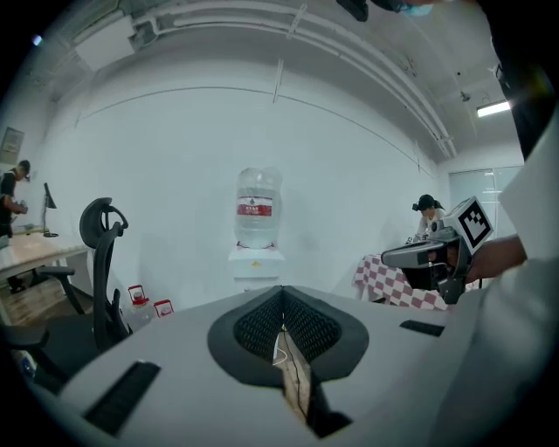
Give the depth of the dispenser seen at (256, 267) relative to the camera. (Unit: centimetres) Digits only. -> 64.7
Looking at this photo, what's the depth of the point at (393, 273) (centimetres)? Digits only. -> 81.1
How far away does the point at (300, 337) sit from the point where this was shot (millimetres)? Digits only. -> 77
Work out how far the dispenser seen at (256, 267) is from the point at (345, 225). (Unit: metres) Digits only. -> 0.879
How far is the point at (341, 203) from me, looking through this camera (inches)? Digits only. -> 43.3
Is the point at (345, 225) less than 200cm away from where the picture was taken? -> Yes.
